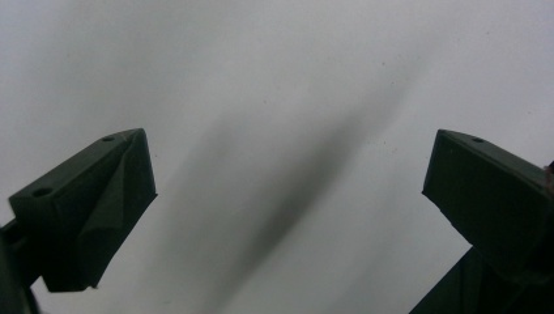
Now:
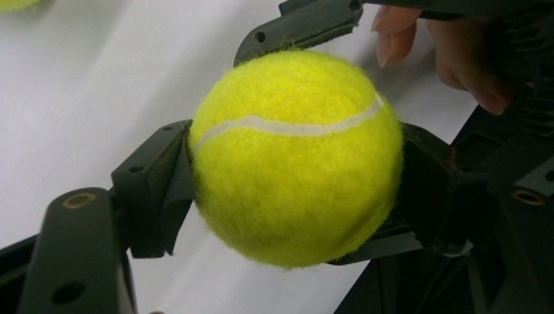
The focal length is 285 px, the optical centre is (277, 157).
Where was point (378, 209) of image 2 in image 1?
moved
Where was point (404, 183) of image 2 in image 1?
moved
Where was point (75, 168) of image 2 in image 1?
[109, 43]
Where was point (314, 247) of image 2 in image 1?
moved
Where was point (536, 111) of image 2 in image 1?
moved
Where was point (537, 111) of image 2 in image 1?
moved
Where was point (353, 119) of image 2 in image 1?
out of view
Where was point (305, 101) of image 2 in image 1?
out of view
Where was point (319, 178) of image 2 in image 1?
out of view
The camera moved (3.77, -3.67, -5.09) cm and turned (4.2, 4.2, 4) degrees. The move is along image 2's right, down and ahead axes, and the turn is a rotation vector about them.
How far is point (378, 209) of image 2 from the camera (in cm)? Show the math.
Same point in image 1: it moved, so can't triangulate
Estimated depth ≈ 6.8 cm
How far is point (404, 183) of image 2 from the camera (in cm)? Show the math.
Same point in image 1: it moved, so can't triangulate
Estimated depth ≈ 8.0 cm
